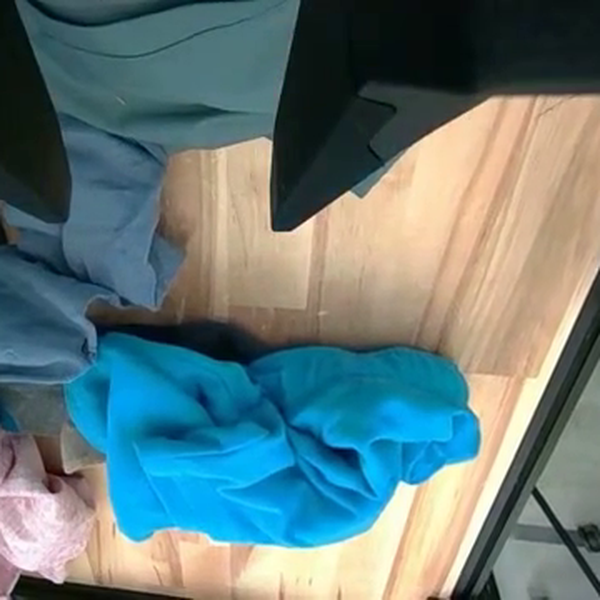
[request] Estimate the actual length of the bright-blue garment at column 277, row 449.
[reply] Around 20.1 centimeters long.
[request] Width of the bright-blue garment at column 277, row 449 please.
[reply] Best guess: 10.7 centimeters.
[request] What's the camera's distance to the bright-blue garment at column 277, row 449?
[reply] That's 26.3 centimeters.
